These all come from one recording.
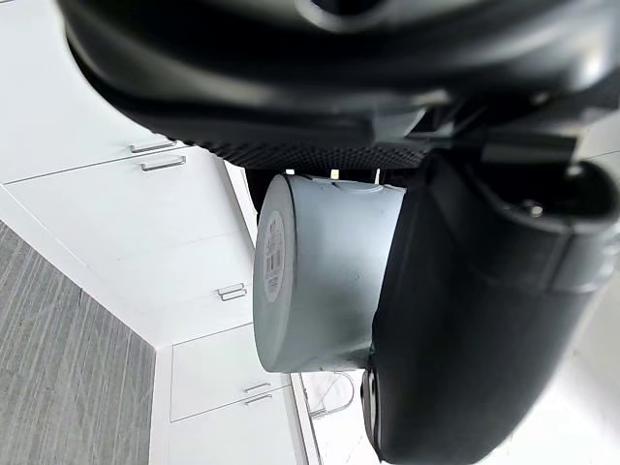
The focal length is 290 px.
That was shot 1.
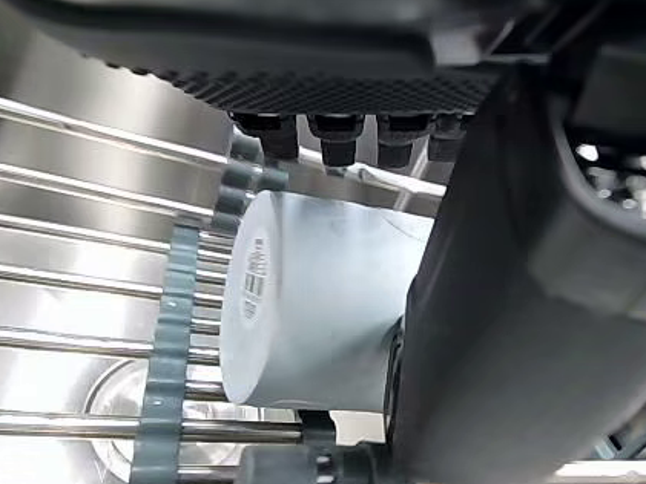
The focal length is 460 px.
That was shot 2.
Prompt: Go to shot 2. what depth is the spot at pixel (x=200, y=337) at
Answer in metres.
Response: 0.168

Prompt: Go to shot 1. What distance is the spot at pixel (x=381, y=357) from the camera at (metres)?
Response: 0.071

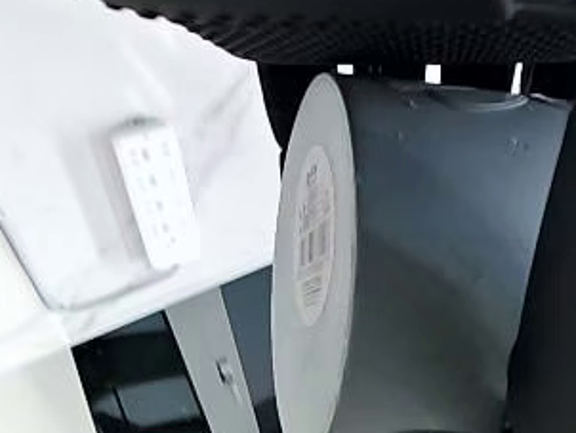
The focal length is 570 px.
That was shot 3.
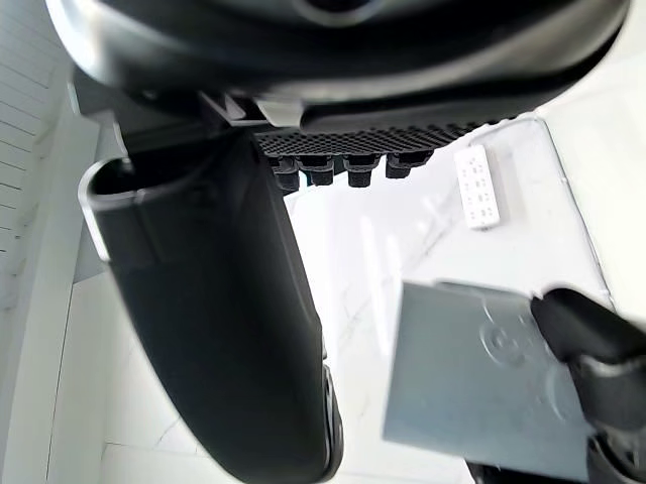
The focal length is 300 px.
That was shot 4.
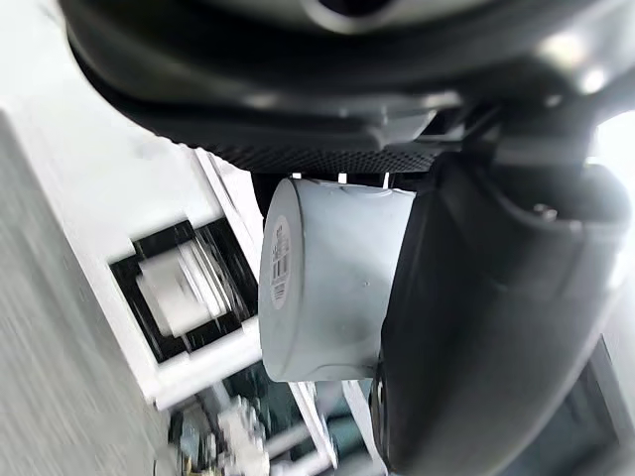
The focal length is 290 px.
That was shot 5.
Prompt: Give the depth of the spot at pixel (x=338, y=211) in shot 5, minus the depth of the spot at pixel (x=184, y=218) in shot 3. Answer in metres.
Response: -0.801

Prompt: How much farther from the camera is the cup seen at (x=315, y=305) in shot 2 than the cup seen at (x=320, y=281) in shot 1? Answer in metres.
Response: 0.026

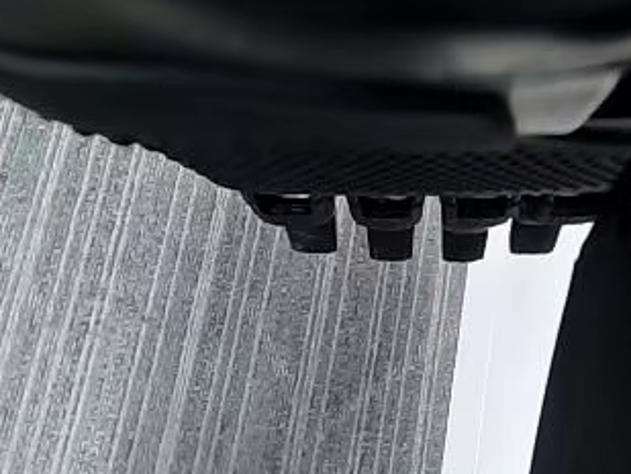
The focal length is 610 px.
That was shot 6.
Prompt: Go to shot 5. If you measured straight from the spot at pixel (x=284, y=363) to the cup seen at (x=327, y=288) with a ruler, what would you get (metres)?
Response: 0.028

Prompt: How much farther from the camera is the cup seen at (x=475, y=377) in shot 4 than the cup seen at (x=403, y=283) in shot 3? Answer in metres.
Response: 0.049

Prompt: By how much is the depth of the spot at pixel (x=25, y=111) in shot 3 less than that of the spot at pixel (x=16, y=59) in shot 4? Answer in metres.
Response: 0.390

